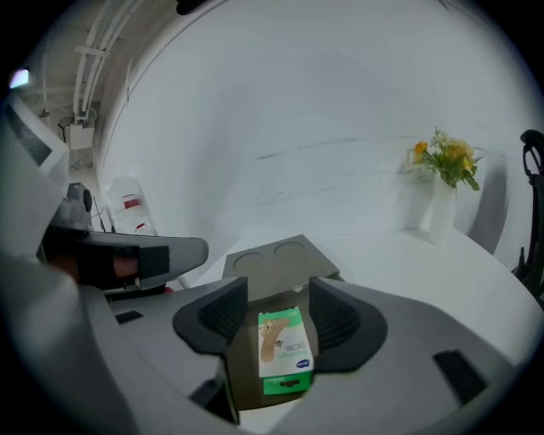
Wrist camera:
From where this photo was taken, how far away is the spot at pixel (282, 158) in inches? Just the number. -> 15
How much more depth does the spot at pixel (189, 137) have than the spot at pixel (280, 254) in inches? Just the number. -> 6
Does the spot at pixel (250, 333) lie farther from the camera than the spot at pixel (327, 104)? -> No.
